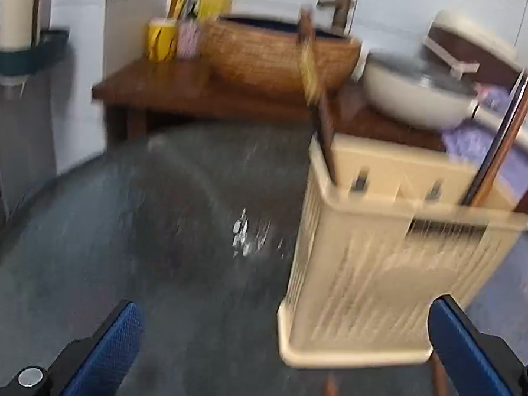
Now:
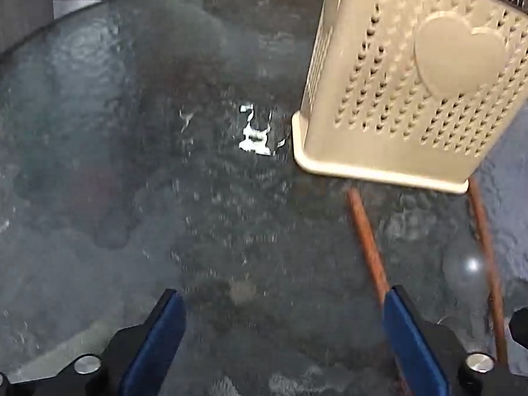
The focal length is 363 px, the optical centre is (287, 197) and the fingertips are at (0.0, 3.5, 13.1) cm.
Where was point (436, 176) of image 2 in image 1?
[402, 351]
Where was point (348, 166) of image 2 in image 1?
[325, 358]
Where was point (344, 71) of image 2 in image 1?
[316, 304]
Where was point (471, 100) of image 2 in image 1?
[428, 303]
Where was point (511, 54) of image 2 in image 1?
[464, 266]
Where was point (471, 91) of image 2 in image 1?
[428, 299]
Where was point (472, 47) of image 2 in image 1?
[426, 277]
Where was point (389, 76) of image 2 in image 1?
[355, 301]
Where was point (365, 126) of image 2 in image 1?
[338, 332]
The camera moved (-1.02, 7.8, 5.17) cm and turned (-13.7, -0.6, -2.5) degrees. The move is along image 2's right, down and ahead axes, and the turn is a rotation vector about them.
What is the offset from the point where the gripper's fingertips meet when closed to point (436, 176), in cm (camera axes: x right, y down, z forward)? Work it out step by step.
Match in image 1: (402, 351)
Lens distortion: too large to triangulate
Depth ≈ 23.7 cm
Right of the camera ≈ 10.4 cm
Down from the camera ≈ -1.5 cm
Offset = (right, down, depth) - fingertips = (10.4, -1.5, 23.7) - (0.0, 3.5, 13.1) = (10.4, -5.0, 10.6) cm
Between the fingers? no
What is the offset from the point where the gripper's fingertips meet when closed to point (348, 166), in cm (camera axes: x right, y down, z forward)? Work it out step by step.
Match in image 1: (325, 358)
Lens distortion: too large to triangulate
Depth ≈ 22.8 cm
Right of the camera = (x - centre x) · depth / focal length = (348 - 287) · 22.8 / 363 = 3.8 cm
Down from the camera = (y - centre y) · depth / focal length = (166 - 197) · 22.8 / 363 = -1.9 cm
Offset = (right, down, depth) - fingertips = (3.8, -1.9, 22.8) - (0.0, 3.5, 13.1) = (3.8, -5.4, 9.7) cm
Between the fingers? no
